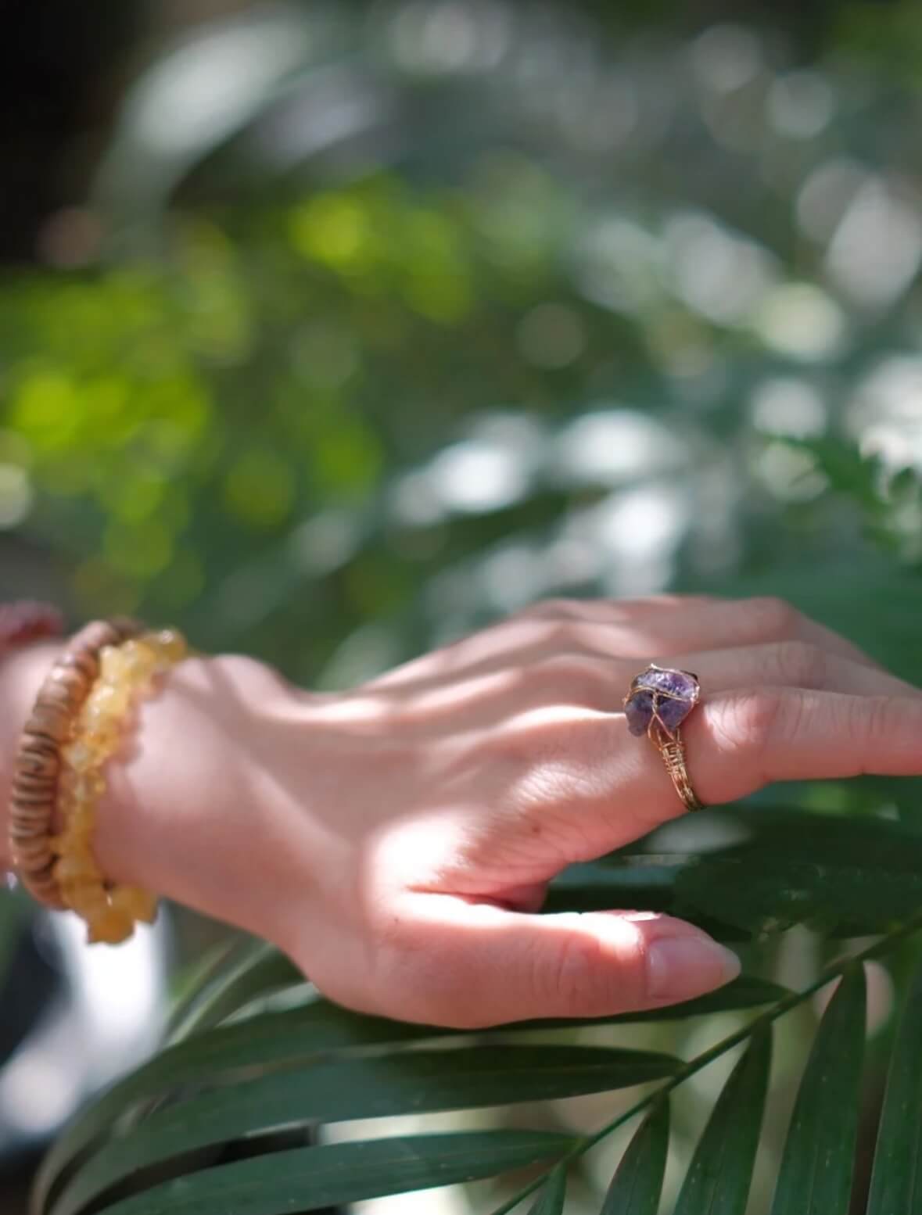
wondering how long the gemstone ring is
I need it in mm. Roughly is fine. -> 28 millimetres
